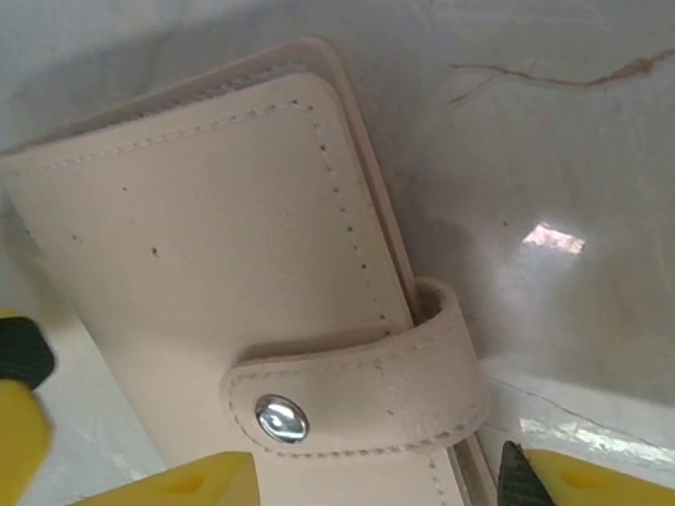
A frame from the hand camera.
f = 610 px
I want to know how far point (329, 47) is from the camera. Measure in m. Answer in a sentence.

The camera is 0.088 metres from point (329, 47).

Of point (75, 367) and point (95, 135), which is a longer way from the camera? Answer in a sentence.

The farther one is point (75, 367).

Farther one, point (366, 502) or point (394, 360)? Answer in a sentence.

I think point (366, 502).

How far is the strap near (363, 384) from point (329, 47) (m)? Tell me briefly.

About 0.050 metres.

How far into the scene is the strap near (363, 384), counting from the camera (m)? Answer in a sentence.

The camera is 0.093 metres from the strap near (363, 384).

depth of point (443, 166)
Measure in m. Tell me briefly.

Approximately 0.091 metres.

